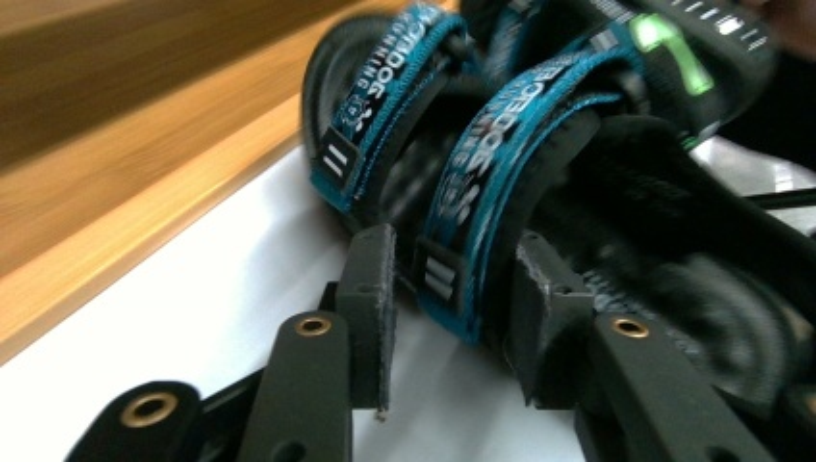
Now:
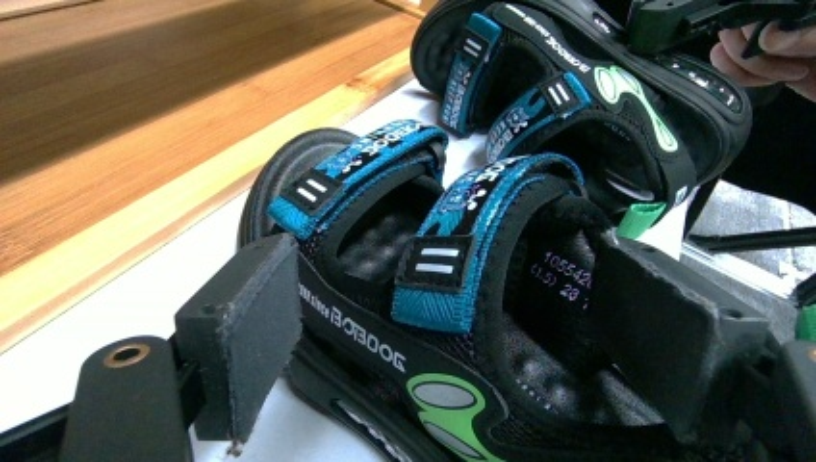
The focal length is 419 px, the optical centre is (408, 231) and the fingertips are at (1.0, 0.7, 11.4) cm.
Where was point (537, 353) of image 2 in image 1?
[613, 238]
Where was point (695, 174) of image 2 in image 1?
[720, 113]
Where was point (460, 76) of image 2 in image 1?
[510, 26]
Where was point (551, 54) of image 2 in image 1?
[595, 3]
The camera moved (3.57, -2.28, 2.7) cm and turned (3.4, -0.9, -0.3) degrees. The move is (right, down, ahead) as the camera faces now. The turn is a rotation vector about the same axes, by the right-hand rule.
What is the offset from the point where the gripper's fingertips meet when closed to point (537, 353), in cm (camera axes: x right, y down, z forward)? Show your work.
Same point in image 1: (613, 238)
Lens distortion: small
Without the rotation = (613, 238) rotated by (-3.4, 0.9, 0.3) degrees = (622, 264)
Shift in y = 264 - 353 = -89 px
Pixels from centre = 264 - 231 = 33 px
Depth = (focal length * move down - pixels from centre * move ahead) / shift = (419 * (-2.28) - 33 * 2.7) / (-89) = (-955.32 - 89.1) / (-89) = -1044.42 / (-89) = 11.7 cm
Right of the camera = (x - centre x) * depth / focal length = (537 - 408) * 11.7 / 419 = 3.6 cm
Down from the camera = (y - centre y) * depth / focal length = (353 - 231) * 11.7 / 419 = 3.4 cm
Offset = (right, down, depth) - fingertips = (3.6, 3.4, 11.7) - (1.0, 0.7, 11.4) = (2.6, 2.7, 0.3) cm
Is that point where the fingertips would close? no
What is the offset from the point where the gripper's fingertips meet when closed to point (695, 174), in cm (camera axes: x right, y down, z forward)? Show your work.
Same point in image 1: (720, 113)
Lens distortion: small
Without the rotation = (720, 113) rotated by (-3.4, 0.9, 0.3) degrees = (726, 140)
Shift in y = 140 - 174 = -34 px
Pixels from centre = 140 - 231 = -91 px
Depth = (focal length * move down - pixels from centre * move ahead) / shift = (419 * (-2.28) - (-91) * 2.7) / (-34) = (-955.32 - (-245.7)) / (-34) = -709.62 / (-34) = 20.9 cm
Right of the camera: about 14.5 cm
Down from the camera: about -2.9 cm
Offset = (right, down, depth) - fingertips = (14.5, -2.9, 20.9) - (1.0, 0.7, 11.4) = (13.5, -3.6, 9.5) cm
Is that point where the fingertips would close? no
